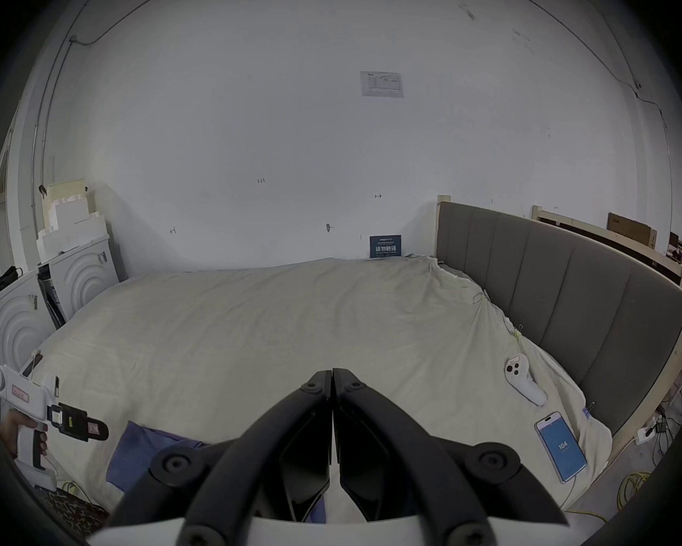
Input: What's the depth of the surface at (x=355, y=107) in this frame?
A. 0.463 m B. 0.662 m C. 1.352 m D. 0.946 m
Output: D
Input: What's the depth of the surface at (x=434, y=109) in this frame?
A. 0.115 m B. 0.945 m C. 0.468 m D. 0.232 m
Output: B
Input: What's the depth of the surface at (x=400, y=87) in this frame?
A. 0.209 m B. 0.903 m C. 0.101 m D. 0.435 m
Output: B
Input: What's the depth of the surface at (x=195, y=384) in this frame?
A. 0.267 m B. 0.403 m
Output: B
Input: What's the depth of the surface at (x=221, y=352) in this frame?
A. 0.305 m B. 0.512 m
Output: B
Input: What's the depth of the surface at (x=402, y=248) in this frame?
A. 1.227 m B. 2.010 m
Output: A
